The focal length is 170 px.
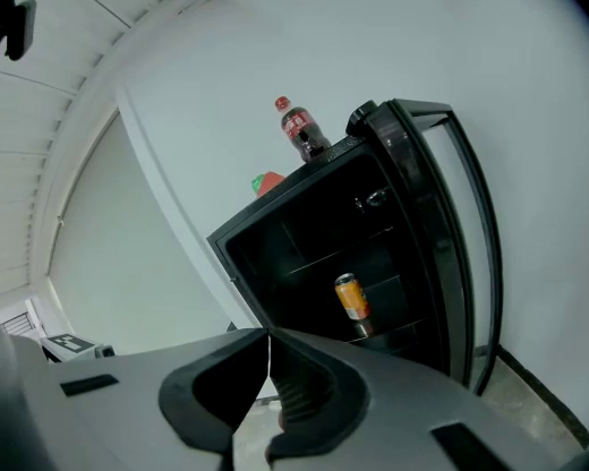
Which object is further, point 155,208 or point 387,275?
point 155,208

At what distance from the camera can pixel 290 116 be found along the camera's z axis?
0.994 ft

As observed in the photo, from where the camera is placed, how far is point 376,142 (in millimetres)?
227

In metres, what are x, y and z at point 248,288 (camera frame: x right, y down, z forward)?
(-0.101, 0.118, 0.361)

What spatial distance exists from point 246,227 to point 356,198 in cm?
22.8

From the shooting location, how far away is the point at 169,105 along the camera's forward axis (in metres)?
0.66

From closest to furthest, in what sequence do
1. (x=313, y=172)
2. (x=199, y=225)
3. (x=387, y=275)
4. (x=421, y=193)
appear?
(x=421, y=193) < (x=313, y=172) < (x=387, y=275) < (x=199, y=225)

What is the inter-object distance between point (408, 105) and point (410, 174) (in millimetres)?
89

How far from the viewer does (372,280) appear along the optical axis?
0.57 meters

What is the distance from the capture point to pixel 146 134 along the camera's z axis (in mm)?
697

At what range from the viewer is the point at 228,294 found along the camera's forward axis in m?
0.77

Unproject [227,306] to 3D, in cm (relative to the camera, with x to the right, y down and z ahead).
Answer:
(-33.7, 36.1, 78.3)

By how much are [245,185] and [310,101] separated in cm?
44.6

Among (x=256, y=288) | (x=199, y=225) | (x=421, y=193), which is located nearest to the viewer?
(x=421, y=193)

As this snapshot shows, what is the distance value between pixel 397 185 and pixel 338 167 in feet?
0.30

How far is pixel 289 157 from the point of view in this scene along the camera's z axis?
0.65 meters

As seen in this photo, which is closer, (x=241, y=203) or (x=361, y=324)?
(x=361, y=324)

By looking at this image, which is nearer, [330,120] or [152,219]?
[330,120]

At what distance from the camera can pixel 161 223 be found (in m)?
0.80

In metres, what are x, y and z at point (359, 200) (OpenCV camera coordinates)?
(0.128, -0.068, 0.328)

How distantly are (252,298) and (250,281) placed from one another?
39 millimetres

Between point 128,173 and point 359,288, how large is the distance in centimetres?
142.2

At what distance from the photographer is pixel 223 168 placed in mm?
684
